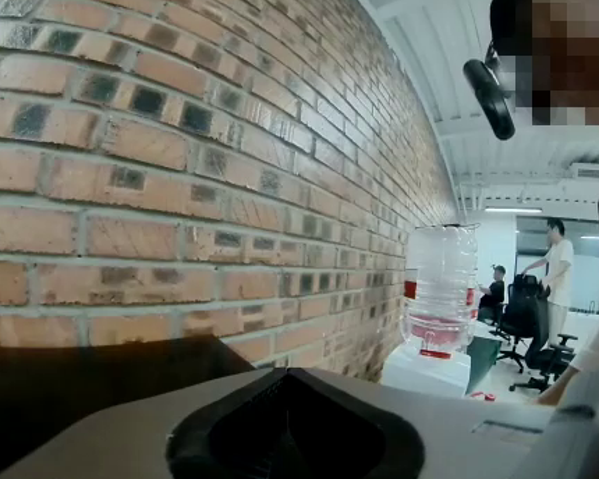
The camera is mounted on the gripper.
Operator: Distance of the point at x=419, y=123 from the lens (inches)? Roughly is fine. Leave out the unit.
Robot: 51
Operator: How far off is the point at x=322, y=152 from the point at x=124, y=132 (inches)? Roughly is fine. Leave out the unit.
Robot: 16
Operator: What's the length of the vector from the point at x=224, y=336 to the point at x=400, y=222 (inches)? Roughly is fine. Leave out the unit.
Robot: 34
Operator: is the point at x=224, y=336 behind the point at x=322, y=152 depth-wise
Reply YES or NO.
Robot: NO
